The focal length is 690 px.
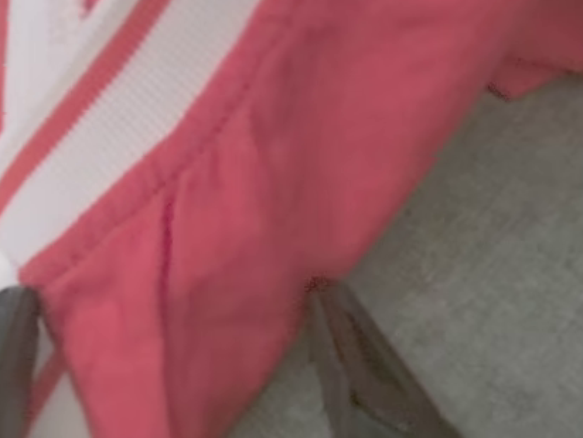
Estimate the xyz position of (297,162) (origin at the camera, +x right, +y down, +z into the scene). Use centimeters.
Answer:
(0.1, -0.8, 10.3)

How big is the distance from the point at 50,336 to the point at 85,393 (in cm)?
1.1

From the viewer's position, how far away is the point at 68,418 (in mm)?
92

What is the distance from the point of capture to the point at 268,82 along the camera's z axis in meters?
0.097

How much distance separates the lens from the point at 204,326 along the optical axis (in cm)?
9.6

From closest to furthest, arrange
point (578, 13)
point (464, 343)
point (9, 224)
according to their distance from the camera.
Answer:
point (9, 224) → point (464, 343) → point (578, 13)

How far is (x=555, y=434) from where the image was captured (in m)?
0.118

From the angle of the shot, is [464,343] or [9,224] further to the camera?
[464,343]

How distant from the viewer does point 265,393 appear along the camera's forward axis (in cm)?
11.1

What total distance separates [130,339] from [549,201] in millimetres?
89

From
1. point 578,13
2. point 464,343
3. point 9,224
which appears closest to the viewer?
point 9,224

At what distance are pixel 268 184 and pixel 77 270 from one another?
3.0cm

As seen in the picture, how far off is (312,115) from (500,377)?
2.16 inches

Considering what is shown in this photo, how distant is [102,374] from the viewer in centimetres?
9.1

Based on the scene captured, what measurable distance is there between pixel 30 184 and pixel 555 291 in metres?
0.093

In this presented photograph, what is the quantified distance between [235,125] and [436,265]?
0.053m

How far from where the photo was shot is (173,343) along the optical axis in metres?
0.093

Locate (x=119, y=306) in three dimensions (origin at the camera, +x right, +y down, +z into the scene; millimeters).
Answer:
(-24, 12, 93)

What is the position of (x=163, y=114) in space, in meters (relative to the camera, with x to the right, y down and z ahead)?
(-0.018, -0.015, 0.096)

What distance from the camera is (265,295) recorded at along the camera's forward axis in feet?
0.333

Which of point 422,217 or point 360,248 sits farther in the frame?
point 422,217

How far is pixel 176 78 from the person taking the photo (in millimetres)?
96
